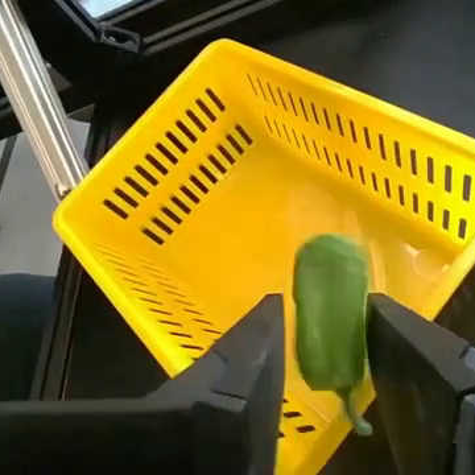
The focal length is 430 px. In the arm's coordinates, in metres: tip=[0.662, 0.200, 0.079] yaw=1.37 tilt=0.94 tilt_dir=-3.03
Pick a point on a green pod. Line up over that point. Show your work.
Green pod: at (331, 310)
Going straight down, the gripper lands at: (333, 311)
Offset right in the image ~ 0.002 m
Offset up in the image ~ -0.003 m
Image right, in the arm's axes = (cos(yaw), sin(yaw)) = (cos(1.37), sin(1.37)) = (0.199, 0.980)
Image up, in the arm's axes = (-sin(yaw), cos(yaw)) = (-0.980, 0.199)
Move = offset right * image right + offset up * image up = 0.002 * (0.199, 0.980) + (-0.003) * (-0.980, 0.199) = (0.003, 0.001) m
Goal = tip + move = (0.662, 0.200) + (0.003, 0.001) = (0.665, 0.201) m
Distance to move = sqrt(0.003**2 + 0.001**2) = 0.003 m
Lined up before the move (within 0.02 m)? 0.003 < 0.02, so yes
